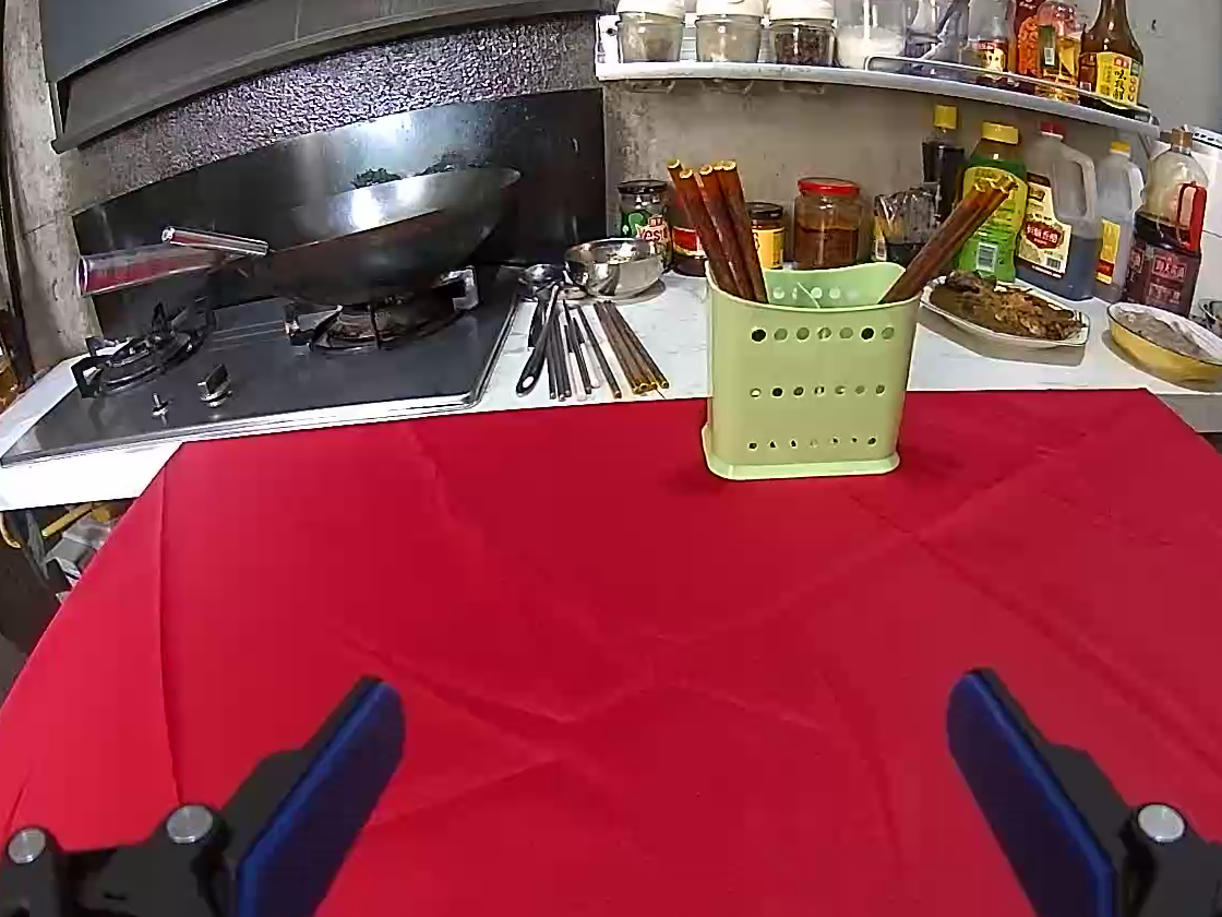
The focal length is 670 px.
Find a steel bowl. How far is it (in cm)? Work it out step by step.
Position in the image: (606, 266)
Edge pixels: (566, 268), (662, 268)
Span in the image = 662 - 566 = 96 px
Real span ≈ 11.7 cm
Distance from the camera = focal length * real span / span in the image = 670 * 11.7 / 96 = 81.7 cm
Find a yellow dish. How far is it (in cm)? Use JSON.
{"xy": [1163, 360], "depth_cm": 61.4}
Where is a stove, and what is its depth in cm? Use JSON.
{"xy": [260, 365], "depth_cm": 66.7}
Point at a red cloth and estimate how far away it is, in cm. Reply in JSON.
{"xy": [678, 858], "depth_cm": 24.8}
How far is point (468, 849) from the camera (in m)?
0.248
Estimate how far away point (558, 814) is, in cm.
26.5
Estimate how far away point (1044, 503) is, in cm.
43.6
